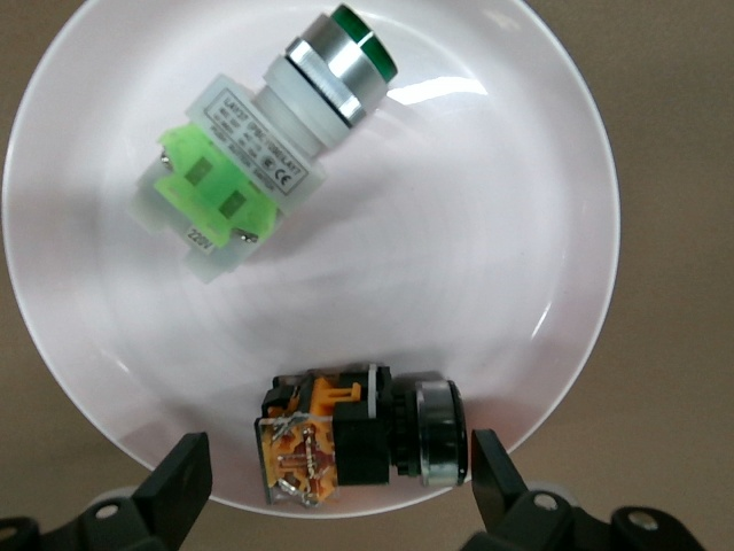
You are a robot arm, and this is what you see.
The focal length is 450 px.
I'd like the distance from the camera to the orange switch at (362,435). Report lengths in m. 0.140 metres
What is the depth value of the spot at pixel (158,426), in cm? 15.8 centimetres
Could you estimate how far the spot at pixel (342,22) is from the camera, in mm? 112 millimetres
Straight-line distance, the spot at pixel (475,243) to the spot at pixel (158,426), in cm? 12.9 centimetres
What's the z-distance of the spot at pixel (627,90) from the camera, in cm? 14.0 centimetres
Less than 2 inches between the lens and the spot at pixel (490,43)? no
